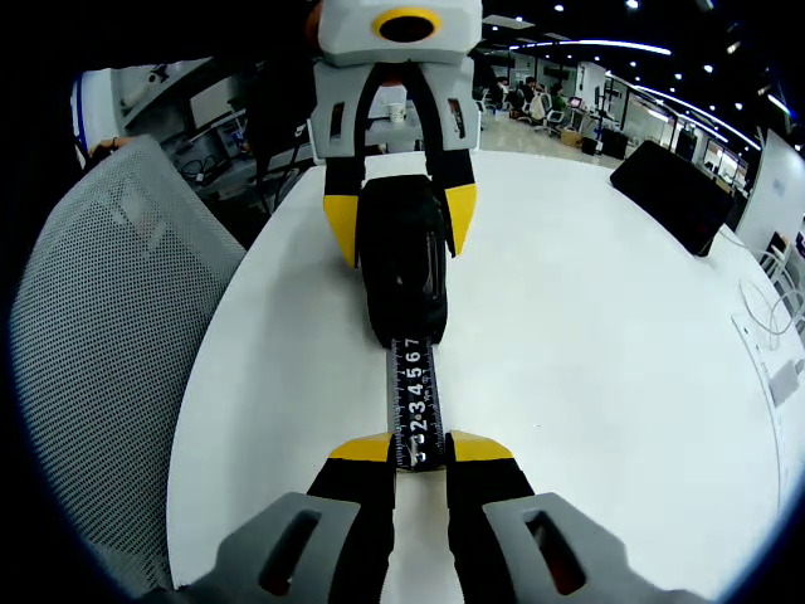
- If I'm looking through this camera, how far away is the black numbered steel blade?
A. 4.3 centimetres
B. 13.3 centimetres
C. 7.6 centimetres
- B
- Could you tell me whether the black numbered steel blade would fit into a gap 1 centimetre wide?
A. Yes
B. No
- B
